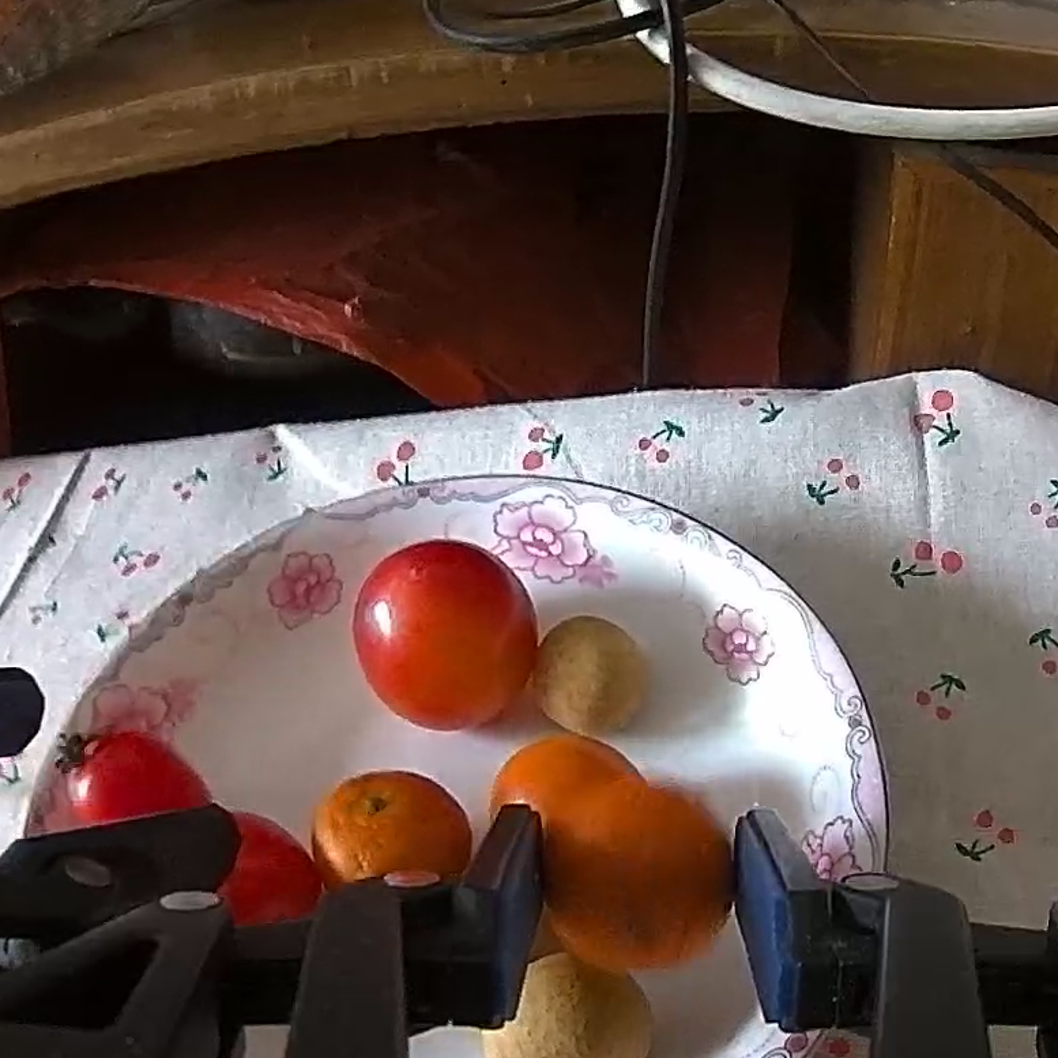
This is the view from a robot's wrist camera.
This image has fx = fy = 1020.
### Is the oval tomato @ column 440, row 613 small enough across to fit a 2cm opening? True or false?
false

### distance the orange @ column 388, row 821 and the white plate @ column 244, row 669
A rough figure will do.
approximately 8cm

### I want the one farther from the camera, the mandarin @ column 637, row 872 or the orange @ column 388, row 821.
the orange

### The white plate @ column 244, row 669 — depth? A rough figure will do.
approximately 24cm

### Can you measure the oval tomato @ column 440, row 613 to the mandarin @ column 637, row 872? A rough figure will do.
approximately 10cm

